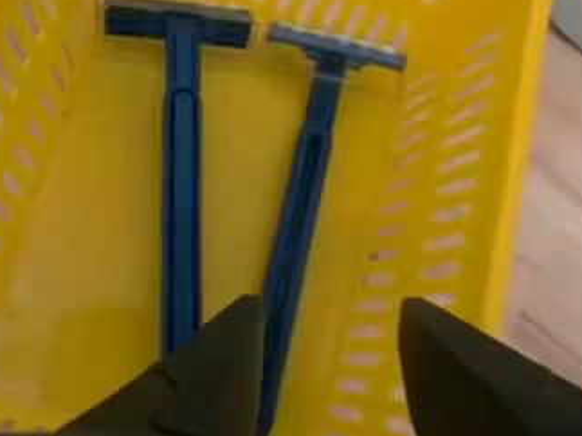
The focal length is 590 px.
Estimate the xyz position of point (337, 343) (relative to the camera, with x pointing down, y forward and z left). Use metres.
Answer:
(0.034, 0.161, -0.013)

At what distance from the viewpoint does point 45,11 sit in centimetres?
12.3

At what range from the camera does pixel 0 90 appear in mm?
114

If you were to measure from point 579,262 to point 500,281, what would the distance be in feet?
0.304

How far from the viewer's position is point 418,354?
9.2cm

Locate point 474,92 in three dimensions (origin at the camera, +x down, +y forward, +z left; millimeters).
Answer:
(-32, 149, -47)

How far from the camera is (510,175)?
126 mm

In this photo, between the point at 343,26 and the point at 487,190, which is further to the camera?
the point at 343,26

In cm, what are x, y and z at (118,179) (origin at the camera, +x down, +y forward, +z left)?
(-1.0, 15.4, 4.6)

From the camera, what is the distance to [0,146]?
12.1cm

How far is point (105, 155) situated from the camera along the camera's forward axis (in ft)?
0.506

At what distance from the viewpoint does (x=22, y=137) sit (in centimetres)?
12.9

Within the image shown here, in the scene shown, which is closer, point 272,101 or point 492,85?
point 492,85

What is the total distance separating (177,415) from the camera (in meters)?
0.063

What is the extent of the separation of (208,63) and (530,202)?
0.114m

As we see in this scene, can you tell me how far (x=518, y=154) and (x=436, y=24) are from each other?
5.5 cm

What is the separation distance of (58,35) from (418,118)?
0.325ft

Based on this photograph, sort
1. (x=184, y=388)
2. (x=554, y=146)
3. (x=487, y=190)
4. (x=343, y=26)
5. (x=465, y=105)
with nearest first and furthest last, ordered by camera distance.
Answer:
(x=184, y=388) < (x=487, y=190) < (x=465, y=105) < (x=343, y=26) < (x=554, y=146)

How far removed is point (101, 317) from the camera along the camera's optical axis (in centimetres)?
14.5

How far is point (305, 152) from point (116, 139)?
0.170ft

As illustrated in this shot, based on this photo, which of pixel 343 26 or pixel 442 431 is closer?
pixel 442 431

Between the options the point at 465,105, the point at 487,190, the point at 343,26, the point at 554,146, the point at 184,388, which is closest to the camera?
the point at 184,388
